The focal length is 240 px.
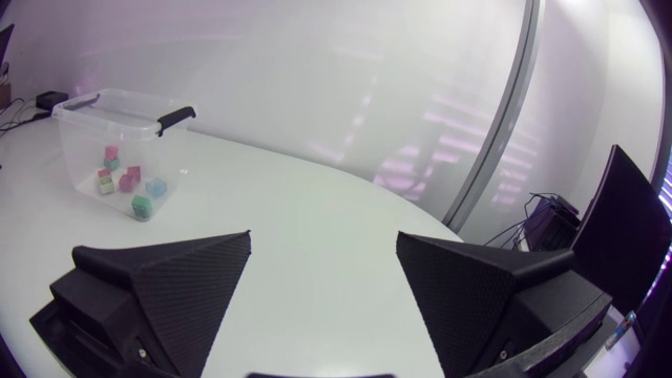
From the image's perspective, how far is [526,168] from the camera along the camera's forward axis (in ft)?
2.917

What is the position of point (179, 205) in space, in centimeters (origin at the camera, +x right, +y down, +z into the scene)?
(-28.4, 5.5, 39.6)

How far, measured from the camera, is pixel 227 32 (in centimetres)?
60.1

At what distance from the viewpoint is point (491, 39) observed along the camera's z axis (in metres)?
0.630

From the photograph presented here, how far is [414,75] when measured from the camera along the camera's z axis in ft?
2.293

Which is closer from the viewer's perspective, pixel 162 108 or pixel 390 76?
pixel 162 108

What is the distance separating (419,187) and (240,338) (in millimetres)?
822

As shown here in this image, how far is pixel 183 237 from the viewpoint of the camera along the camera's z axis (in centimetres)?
33.5

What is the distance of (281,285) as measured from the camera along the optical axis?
12.91 inches

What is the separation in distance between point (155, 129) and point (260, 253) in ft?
0.831

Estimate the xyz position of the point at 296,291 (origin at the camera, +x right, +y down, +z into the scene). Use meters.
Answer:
(-0.045, 0.171, 0.326)

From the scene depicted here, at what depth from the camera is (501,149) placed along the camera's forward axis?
1.774 ft

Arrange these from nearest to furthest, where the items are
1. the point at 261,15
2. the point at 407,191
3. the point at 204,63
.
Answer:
1. the point at 261,15
2. the point at 204,63
3. the point at 407,191

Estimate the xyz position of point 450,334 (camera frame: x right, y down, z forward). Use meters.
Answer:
(0.043, 0.054, 0.061)

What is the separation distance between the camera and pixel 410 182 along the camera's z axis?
87.4 cm

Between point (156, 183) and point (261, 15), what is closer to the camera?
point (156, 183)

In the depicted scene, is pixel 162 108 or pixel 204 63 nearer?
pixel 162 108

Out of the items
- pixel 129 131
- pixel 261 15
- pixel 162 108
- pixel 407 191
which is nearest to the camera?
pixel 129 131

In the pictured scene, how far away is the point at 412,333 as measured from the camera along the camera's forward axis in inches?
11.81

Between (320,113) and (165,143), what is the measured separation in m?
0.506

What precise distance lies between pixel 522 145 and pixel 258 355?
4.017 ft

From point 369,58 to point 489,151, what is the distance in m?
0.462

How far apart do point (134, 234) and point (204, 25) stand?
654 mm
